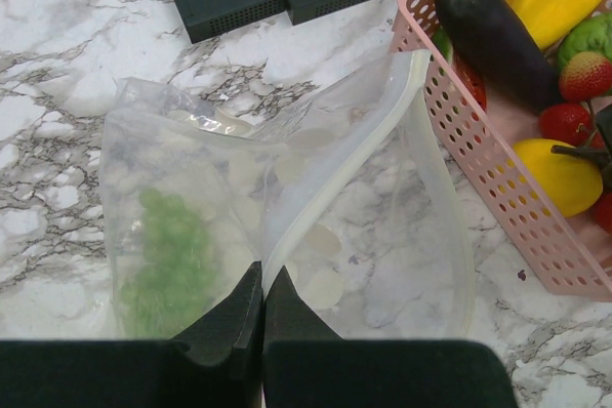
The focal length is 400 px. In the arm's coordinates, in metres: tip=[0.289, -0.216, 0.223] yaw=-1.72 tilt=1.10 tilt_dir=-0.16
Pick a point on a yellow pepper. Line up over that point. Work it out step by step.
Yellow pepper: pixel (552, 0)
Where the gripper would land: (272, 295)
Error right in the image: about 0.241 m
Error up in the image: about 0.250 m
Image right, in the arm's axes = (cos(yaw), sin(yaw)) = (cos(-1.72), sin(-1.72)) = (-0.149, -0.989)
Image up, in the arm's axes = (-sin(yaw), cos(yaw)) = (0.989, -0.149)
Move = error right * image right + error up * image up = 0.241 * (-0.149, -0.989) + 0.250 * (0.989, -0.149) = (0.211, -0.276) m
New position = tip + move = (0.289, -0.216) + (0.211, -0.276) = (0.500, -0.492) m
Length of the move = sqrt(0.211^2 + (-0.276)^2) = 0.347 m
Lined up before moving (within 0.02 m)? 0.347 >= 0.02, so no
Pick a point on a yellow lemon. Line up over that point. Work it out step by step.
Yellow lemon: pixel (572, 181)
Where the gripper would land: (272, 295)
Error right in the image: about 0.233 m
Error up in the image: about 0.085 m
Image right, in the arm's axes = (cos(yaw), sin(yaw)) = (cos(-1.72), sin(-1.72)) = (-0.149, -0.989)
Image up, in the arm's axes = (-sin(yaw), cos(yaw)) = (0.989, -0.149)
Move = error right * image right + error up * image up = 0.233 * (-0.149, -0.989) + 0.085 * (0.989, -0.149) = (0.049, -0.243) m
New position = tip + move = (0.289, -0.216) + (0.049, -0.243) = (0.338, -0.459) m
Length of the move = sqrt(0.049^2 + (-0.243)^2) = 0.248 m
Lined up before moving (within 0.02 m)? 0.248 >= 0.02, so no
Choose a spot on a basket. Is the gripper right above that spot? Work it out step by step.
Basket: pixel (567, 253)
Where the gripper would land: (272, 295)
Error right in the image: about 0.215 m
Error up in the image: about 0.027 m
Image right, in the arm's axes = (cos(yaw), sin(yaw)) = (cos(-1.72), sin(-1.72)) = (-0.149, -0.989)
Image up, in the arm's axes = (-sin(yaw), cos(yaw)) = (0.989, -0.149)
Move = error right * image right + error up * image up = 0.215 * (-0.149, -0.989) + 0.027 * (0.989, -0.149) = (-0.005, -0.217) m
New position = tip + move = (0.289, -0.216) + (-0.005, -0.217) = (0.284, -0.433) m
Length of the move = sqrt((-0.005)^2 + (-0.217)^2) = 0.217 m
Lined up (within 0.02 m)? 0.217 >= 0.02, so no
